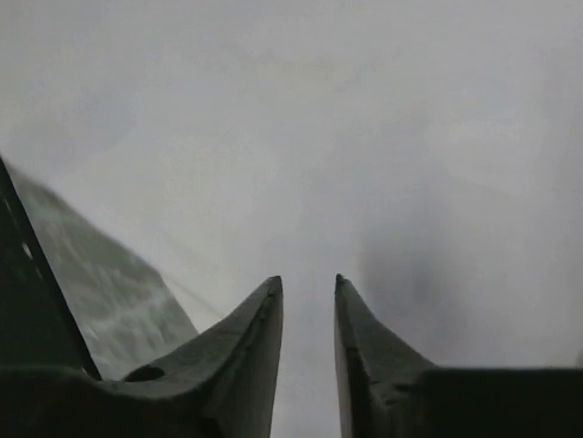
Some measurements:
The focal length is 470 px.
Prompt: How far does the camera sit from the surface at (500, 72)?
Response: About 17.6 cm.

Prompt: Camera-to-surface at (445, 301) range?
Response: That's 21.4 cm.

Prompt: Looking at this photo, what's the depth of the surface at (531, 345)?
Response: That's 21.2 cm.

